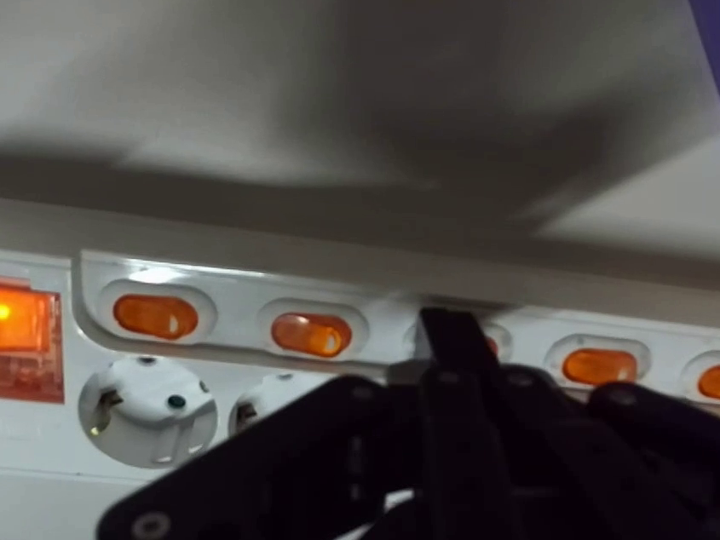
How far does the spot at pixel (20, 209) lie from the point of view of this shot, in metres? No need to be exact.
0.17
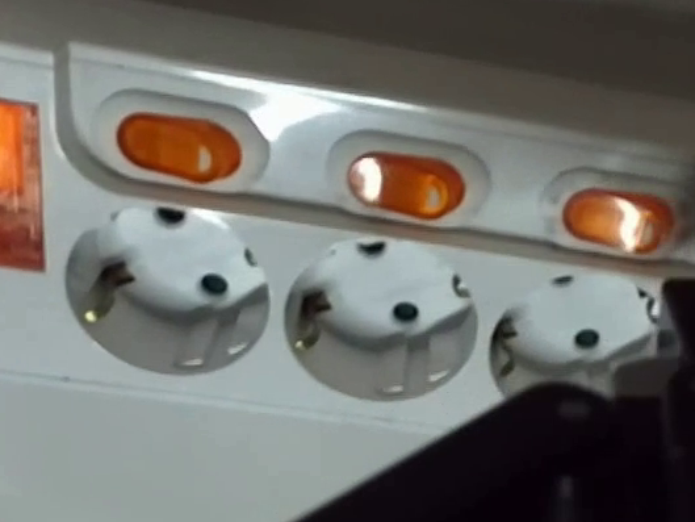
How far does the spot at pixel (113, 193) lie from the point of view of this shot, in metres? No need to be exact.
0.18
